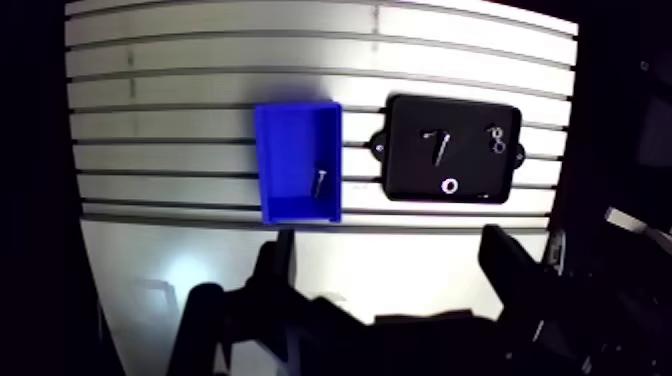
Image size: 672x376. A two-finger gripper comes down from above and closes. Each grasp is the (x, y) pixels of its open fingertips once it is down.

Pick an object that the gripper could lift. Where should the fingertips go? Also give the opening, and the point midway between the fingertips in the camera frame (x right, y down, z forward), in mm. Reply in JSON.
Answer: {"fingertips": [[253, 164], [275, 163]], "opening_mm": 29, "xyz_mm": [-73, -36, 492]}

